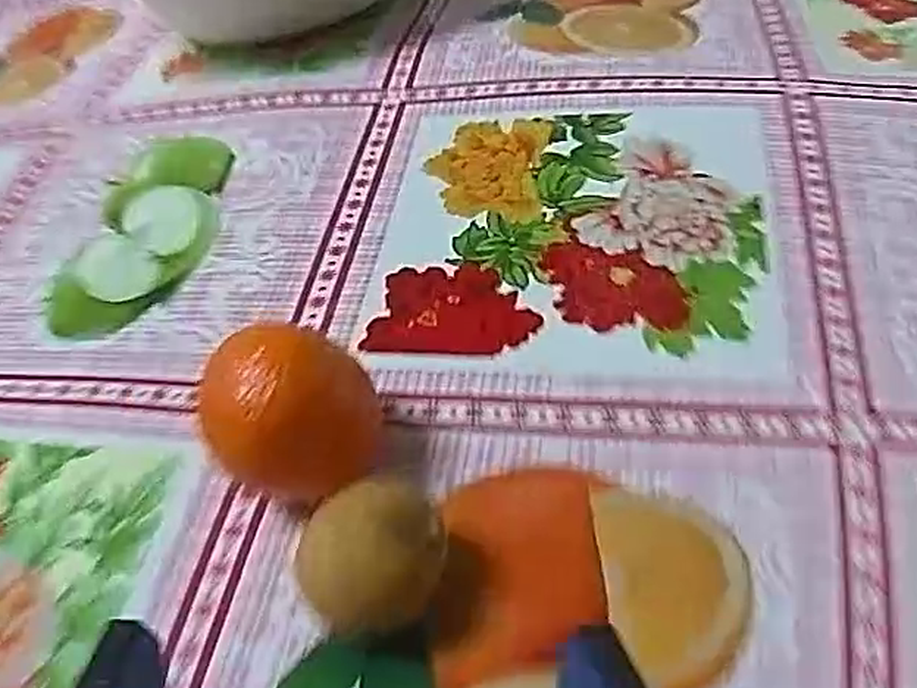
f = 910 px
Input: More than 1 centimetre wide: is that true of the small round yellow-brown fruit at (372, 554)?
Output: yes
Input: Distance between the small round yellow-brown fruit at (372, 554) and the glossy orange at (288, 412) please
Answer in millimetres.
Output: Around 32 millimetres, point to point.
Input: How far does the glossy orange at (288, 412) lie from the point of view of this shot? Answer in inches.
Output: Around 6.5 inches.
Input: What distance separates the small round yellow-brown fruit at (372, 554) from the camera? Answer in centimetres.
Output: It's roughly 14.8 centimetres from the lens.
